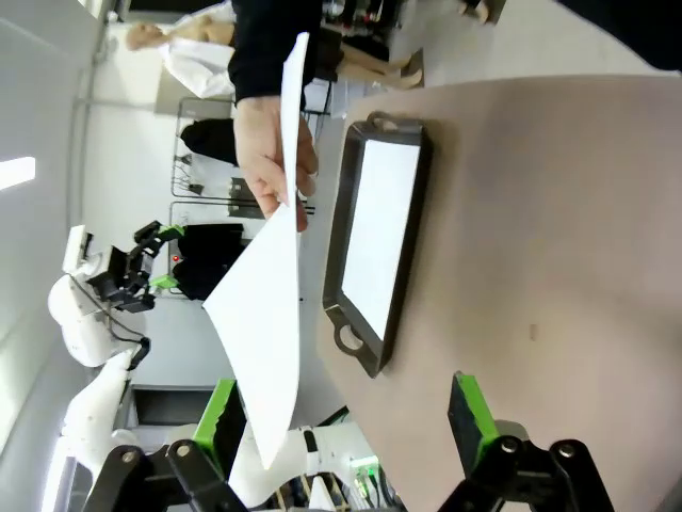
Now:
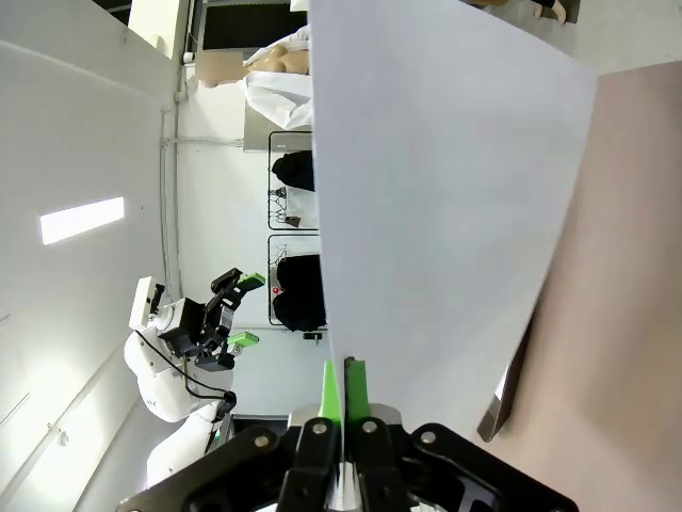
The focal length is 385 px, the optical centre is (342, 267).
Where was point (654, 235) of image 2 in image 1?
[505, 204]
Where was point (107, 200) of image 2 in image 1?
[18, 158]
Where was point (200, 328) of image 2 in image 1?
[124, 273]
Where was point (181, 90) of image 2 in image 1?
[101, 50]
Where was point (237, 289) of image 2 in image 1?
[157, 239]
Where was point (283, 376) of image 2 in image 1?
[181, 344]
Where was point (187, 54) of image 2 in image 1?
[111, 14]
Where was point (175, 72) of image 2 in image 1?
[97, 31]
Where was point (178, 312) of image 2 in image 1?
[106, 258]
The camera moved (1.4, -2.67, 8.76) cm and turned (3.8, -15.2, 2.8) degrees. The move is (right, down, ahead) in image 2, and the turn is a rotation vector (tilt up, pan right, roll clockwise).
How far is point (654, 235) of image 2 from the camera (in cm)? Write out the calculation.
In image 1: (505, 204)
Lens distortion: too large to triangulate
Estimated depth ≈ 22.7 cm
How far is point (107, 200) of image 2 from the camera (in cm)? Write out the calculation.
In image 1: (18, 158)
Lens distortion: too large to triangulate
Estimated depth ≈ 262.4 cm
